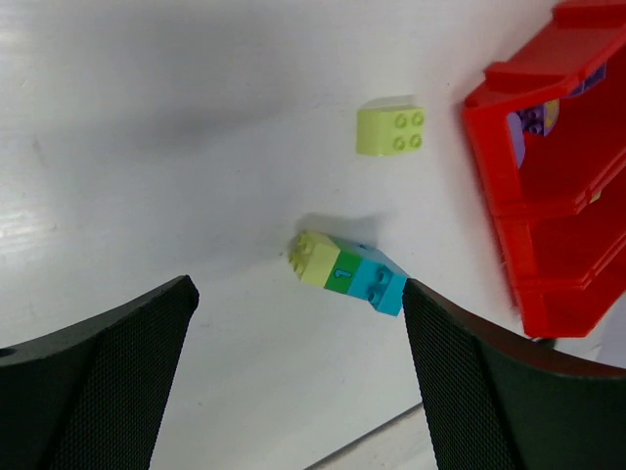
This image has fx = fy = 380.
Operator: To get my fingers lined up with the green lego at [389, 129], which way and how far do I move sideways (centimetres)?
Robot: right by 6.0 centimetres
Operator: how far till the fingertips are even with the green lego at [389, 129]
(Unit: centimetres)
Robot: 15.3 centimetres
